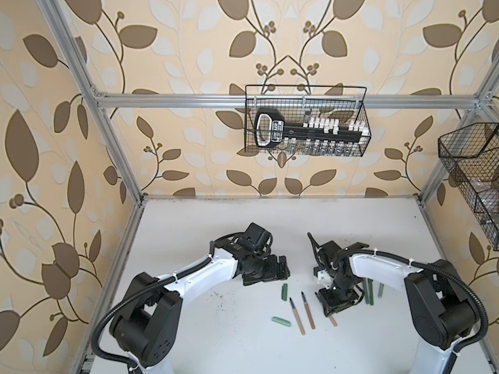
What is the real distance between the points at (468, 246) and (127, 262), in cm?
117.8
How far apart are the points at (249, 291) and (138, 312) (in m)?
0.498
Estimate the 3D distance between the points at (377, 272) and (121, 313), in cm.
49.5
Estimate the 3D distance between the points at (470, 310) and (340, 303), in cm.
35.3
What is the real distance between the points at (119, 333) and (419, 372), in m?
0.582
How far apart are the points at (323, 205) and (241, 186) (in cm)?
35.0
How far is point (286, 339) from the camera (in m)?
0.888
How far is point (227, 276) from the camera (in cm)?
63.3
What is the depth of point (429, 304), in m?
0.504
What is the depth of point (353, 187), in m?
1.238
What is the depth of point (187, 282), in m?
0.524
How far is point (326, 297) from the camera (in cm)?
83.8
